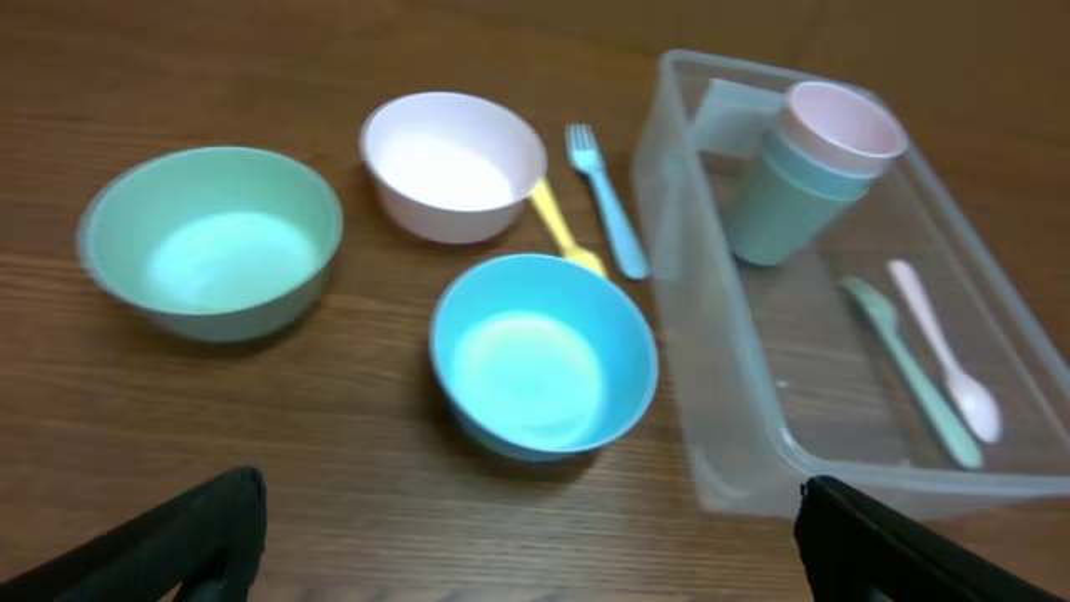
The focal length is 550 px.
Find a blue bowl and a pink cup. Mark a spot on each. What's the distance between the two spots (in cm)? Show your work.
Blue bowl: pixel (544, 352), depth ≈ 32.8 cm
Pink cup: pixel (838, 124), depth ≈ 35.0 cm
Difference in the image plane ≈ 24.0 cm
Depth difference = 35.0 - 32.8 = 2.2 cm
Straight-line distance = √(difference in the image plane² + depth difference²) = √(24.0² + 2.2²) = 24.1 cm
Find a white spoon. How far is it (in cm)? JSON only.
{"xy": [975, 402], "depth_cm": 30.6}
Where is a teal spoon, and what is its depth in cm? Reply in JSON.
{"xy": [875, 303], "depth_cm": 39.2}
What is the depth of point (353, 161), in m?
0.400
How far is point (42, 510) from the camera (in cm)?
23.3
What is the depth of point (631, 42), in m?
0.593
